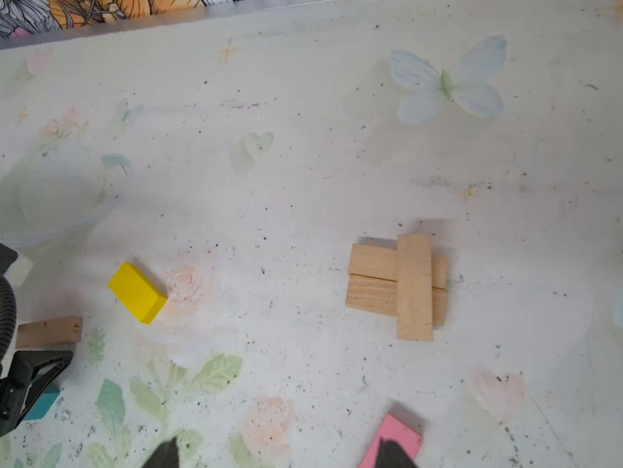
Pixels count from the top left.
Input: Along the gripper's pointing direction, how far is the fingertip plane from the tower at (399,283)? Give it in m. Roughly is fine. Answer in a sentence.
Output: That'd be 0.17 meters.
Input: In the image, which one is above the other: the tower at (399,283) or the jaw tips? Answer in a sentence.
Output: The tower at (399,283) appears above the jaw tips in the image.
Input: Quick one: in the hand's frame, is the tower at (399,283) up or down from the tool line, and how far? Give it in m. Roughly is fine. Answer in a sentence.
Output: It's 0.05 meters down in the gripper's frame.
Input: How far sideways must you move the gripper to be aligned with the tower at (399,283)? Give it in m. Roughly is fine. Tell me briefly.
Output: Just about 0.10 meters right.
